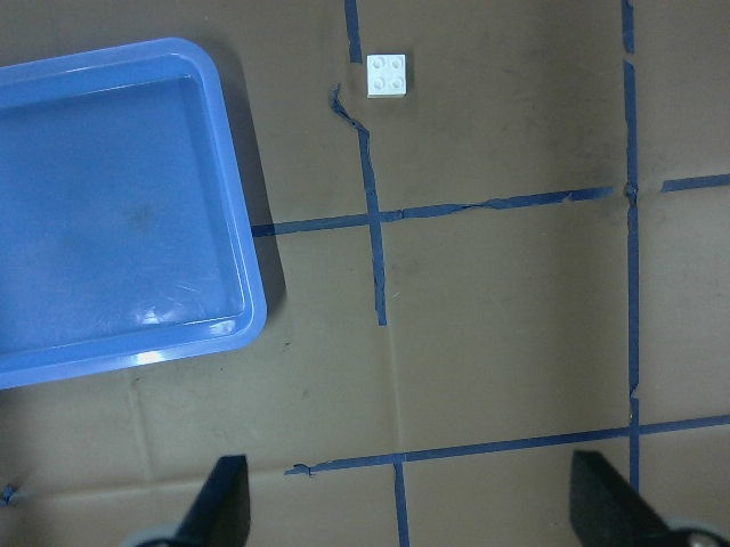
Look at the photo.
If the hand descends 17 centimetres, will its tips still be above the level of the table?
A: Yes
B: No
A: Yes

